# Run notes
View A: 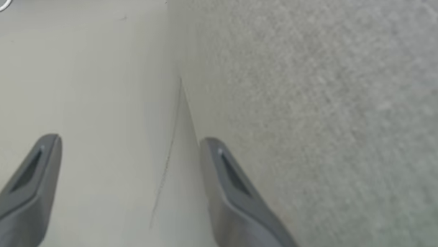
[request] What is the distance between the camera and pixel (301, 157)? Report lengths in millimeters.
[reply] 123 mm
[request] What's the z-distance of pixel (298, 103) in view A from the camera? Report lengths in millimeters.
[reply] 125 mm
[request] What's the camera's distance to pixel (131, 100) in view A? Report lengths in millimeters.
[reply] 485 mm
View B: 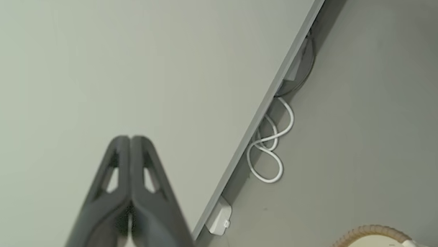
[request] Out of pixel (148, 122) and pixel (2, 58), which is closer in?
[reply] Pixel (2, 58)
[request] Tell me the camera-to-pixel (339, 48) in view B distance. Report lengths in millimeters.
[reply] 799 mm
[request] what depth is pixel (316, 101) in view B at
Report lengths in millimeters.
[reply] 823 mm
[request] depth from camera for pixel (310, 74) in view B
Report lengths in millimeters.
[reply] 858 mm
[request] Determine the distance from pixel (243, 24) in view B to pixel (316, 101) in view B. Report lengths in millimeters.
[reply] 230 mm
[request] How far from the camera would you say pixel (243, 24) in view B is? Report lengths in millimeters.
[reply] 751 mm
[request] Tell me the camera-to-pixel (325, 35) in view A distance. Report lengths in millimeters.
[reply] 118 mm
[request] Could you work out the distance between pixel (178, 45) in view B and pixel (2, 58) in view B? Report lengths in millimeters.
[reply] 360 mm
